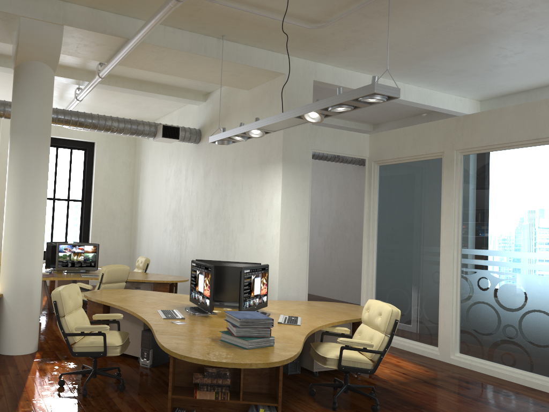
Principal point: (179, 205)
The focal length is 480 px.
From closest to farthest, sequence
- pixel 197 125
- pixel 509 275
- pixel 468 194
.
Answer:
1. pixel 509 275
2. pixel 468 194
3. pixel 197 125

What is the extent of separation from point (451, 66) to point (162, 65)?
4.59m

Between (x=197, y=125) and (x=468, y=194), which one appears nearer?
(x=468, y=194)

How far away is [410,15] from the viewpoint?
19.4ft

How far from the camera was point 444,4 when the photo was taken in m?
5.58

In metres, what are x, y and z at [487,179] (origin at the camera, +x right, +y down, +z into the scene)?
(4.07, -0.35, 6.29)

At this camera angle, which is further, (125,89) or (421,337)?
(125,89)

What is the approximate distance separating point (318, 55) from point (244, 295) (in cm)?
427

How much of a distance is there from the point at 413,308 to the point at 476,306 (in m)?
0.99

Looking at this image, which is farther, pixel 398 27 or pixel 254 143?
pixel 254 143

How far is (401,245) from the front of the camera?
7.44m

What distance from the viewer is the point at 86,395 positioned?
4583mm

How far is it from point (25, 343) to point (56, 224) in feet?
49.5

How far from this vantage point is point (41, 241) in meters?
6.13

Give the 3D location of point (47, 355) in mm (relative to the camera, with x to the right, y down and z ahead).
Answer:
(-1649, 1872, 5960)

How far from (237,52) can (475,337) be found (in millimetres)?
5100

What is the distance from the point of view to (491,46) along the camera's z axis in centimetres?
672

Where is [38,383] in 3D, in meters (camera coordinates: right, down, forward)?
(-1.45, 1.83, 4.90)

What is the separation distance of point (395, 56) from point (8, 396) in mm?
6947

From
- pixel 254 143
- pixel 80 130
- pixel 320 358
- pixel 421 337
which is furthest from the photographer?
pixel 80 130

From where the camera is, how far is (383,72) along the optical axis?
7.95m

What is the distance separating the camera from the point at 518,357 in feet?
19.0

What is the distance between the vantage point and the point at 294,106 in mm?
7430
